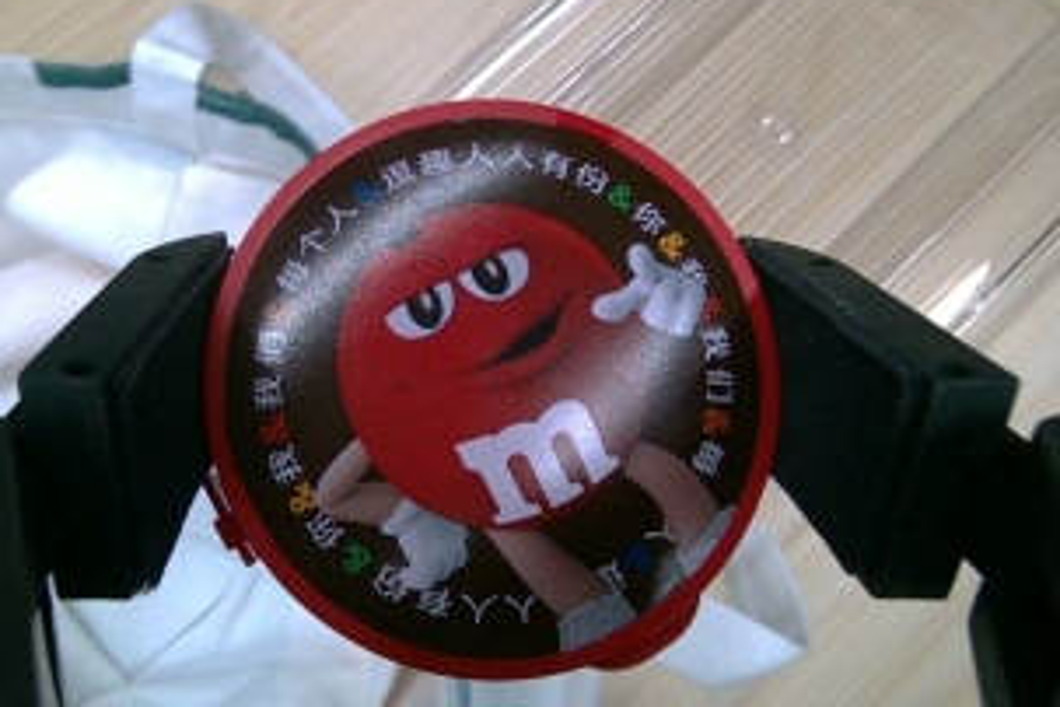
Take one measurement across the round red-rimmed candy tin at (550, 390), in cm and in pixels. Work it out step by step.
Real span ≈ 6.3 cm
Edge pixels: (208, 390), (778, 390)
Span in the image = 778 - 208 = 570 px
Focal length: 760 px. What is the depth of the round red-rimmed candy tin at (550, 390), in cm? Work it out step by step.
Depth = focal length × real span / span in the image = 760 × 6.3 / 570 = 8.4 cm
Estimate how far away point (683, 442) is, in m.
0.082
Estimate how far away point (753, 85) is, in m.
0.320
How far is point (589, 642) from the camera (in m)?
0.079
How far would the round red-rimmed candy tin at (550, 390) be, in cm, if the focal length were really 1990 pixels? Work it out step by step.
Depth = focal length × real span / span in the image = 1990 × 6.3 / 570 = 22.0 cm
